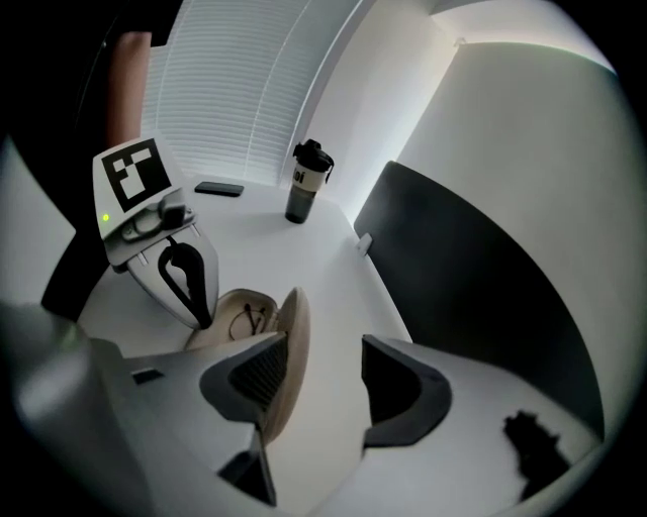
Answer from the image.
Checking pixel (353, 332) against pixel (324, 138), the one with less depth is pixel (353, 332).
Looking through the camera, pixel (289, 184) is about 60.6 cm away.
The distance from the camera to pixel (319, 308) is 27.3 cm.
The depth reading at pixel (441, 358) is 5.8 cm.
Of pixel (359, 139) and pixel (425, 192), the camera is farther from pixel (359, 139).
